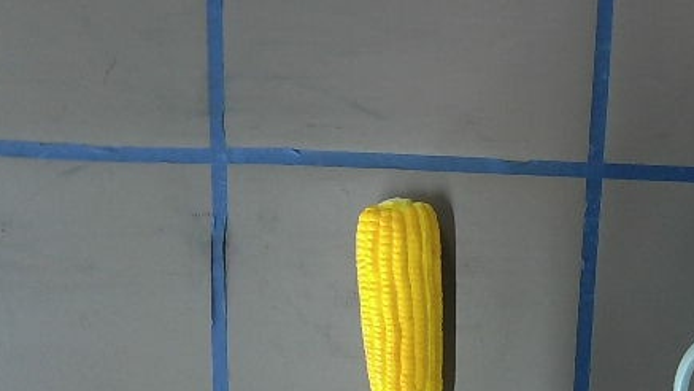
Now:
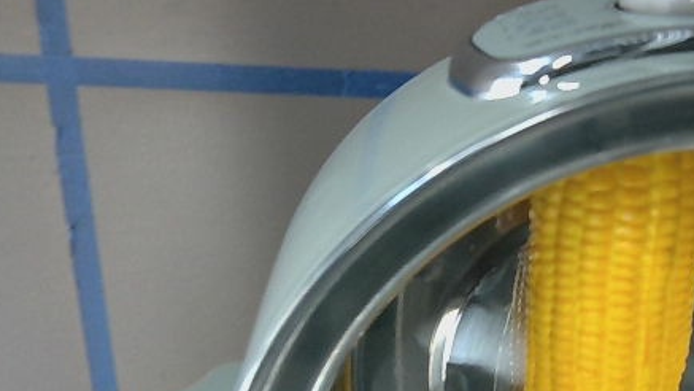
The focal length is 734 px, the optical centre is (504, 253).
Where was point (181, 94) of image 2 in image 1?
[658, 183]
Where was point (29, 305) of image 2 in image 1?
[550, 308]
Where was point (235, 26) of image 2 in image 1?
[693, 145]
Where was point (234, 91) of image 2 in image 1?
[687, 181]
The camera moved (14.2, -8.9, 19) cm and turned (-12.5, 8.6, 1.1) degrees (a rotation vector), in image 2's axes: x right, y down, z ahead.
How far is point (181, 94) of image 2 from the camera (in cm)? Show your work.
In image 1: (658, 183)
Lens distortion: small
With the camera's turn undone = (658, 183) rotated by (12.5, -8.6, -1.1) degrees = (547, 16)
Disparity in x = 547 - 181 = 366 px
Pixels from centre = 547 - 504 = 43 px
Depth = (focal length * move right - pixels from centre * move ahead) / disparity = (734 * 14.2 - 43 * 19) / 366 = (10422.8 - 817) / 366 = 9605.8 / 366 = 26.2 cm
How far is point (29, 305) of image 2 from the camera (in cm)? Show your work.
In image 1: (550, 308)
Lens distortion: small
With the camera's turn undone = (550, 308) rotated by (12.5, -8.6, -1.1) degrees = (439, 147)
Disparity in x = 439 - 29 = 410 px
Pixels from centre = 439 - 504 = -65 px
Depth = (focal length * move right - pixels from centre * move ahead) / disparity = (734 * 14.2 - (-65) * 19) / 410 = (10422.8 - (-1235)) / 410 = 11657.8 / 410 = 28.4 cm
